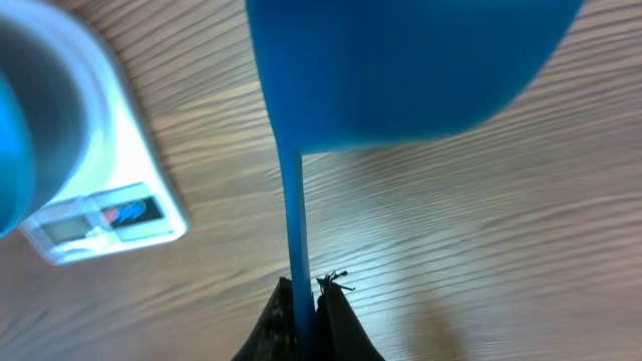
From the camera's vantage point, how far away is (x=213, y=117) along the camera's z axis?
0.273 meters

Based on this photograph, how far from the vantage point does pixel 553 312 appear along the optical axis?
293 mm

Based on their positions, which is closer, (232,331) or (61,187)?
(61,187)

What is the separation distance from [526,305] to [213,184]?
305mm

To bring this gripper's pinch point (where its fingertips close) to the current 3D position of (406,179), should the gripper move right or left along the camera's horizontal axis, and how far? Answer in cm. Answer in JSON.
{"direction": "right", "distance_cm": 7.4}

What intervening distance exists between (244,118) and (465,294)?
0.253 meters

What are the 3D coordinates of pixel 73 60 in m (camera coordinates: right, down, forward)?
(-0.176, -0.085, 0.232)

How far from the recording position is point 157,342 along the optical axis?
367 millimetres

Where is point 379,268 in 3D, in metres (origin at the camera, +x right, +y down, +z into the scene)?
(0.057, 0.082, 0.300)

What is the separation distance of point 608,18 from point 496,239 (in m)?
0.176

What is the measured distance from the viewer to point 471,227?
0.907ft

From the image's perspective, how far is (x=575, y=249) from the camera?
0.891ft

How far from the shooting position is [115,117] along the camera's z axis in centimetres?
25.8

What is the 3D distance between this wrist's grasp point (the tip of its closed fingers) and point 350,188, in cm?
18.7

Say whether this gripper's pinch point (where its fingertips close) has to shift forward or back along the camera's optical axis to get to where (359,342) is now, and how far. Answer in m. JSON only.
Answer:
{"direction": "back", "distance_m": 0.035}

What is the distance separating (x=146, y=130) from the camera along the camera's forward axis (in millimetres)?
283

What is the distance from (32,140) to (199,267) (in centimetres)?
18.4

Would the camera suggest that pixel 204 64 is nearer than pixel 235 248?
Yes

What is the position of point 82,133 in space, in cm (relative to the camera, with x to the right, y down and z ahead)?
(-17.3, -3.3, 23.6)

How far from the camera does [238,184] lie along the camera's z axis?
0.290 metres

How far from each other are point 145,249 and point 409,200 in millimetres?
261

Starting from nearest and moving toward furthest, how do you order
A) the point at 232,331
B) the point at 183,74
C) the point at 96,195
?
1. the point at 183,74
2. the point at 96,195
3. the point at 232,331

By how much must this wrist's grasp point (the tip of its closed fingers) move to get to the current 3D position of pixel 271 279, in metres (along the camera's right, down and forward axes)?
(-0.046, 0.064, 0.224)

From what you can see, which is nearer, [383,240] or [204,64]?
[204,64]

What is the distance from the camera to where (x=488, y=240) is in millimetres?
278

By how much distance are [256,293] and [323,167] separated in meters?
0.150

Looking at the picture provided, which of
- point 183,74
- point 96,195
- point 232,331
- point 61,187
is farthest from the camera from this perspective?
point 232,331
